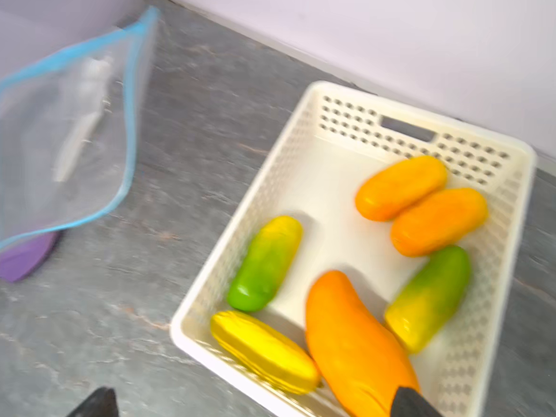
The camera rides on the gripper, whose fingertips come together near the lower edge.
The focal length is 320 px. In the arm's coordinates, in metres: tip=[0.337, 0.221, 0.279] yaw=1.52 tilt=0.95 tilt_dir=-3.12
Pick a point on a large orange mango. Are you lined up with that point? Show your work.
Large orange mango: pixel (348, 346)
Where the gripper would land if lowered vertically: (273, 408)
Offset right in the image ≈ 0.071 m
Offset up in the image ≈ 0.049 m
Image right, in the arm's axes = (cos(yaw), sin(yaw)) = (cos(1.52), sin(1.52)) = (0.051, 0.999)
Image up, in the arm's axes = (-sin(yaw), cos(yaw)) = (-0.999, 0.051)
Move = offset right * image right + offset up * image up = 0.071 * (0.051, 0.999) + 0.049 * (-0.999, 0.051) = (-0.045, 0.073) m
Target = tip + move = (0.337, 0.221) + (-0.045, 0.073) = (0.292, 0.294) m
Distance to move = sqrt((-0.045)^2 + 0.073^2) = 0.086 m
Lined up (within 0.02 m)? 0.086 >= 0.02, so no
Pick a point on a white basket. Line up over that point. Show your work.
White basket: pixel (412, 123)
Where the gripper would land if lowered vertically: (273, 408)
Offset right in the image ≈ 0.171 m
Offset up in the image ≈ 0.281 m
Image right, in the arm's axes = (cos(yaw), sin(yaw)) = (cos(1.52), sin(1.52)) = (0.051, 0.999)
Image up, in the arm's axes = (-sin(yaw), cos(yaw)) = (-0.999, 0.051)
Move = offset right * image right + offset up * image up = 0.171 * (0.051, 0.999) + 0.281 * (-0.999, 0.051) = (-0.272, 0.185) m
Target = tip + move = (0.337, 0.221) + (-0.272, 0.185) = (0.065, 0.406) m
Distance to move = sqrt((-0.272)^2 + 0.185^2) = 0.329 m
Lined up before moving (within 0.02 m)? 0.329 >= 0.02, so no
